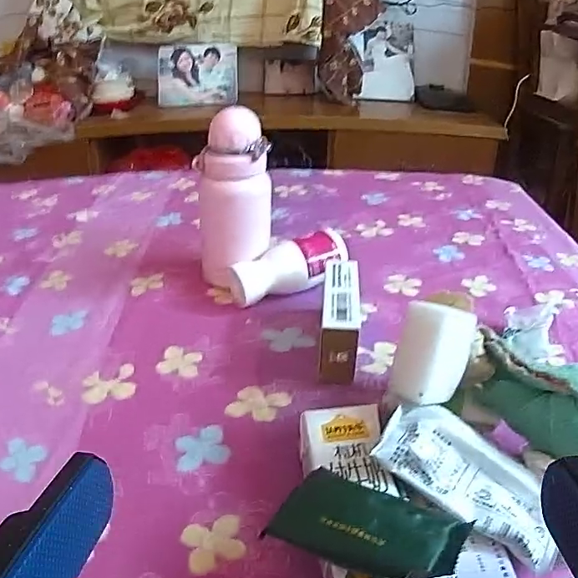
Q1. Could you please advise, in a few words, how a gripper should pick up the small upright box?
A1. Gently, by its narrow sides

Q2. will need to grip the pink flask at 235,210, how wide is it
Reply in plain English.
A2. The pink flask at 235,210 measures 6.5 centimetres across.

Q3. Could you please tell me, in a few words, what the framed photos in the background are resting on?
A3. A wooden cabinet

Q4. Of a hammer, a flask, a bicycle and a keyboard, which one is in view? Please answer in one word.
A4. Flask

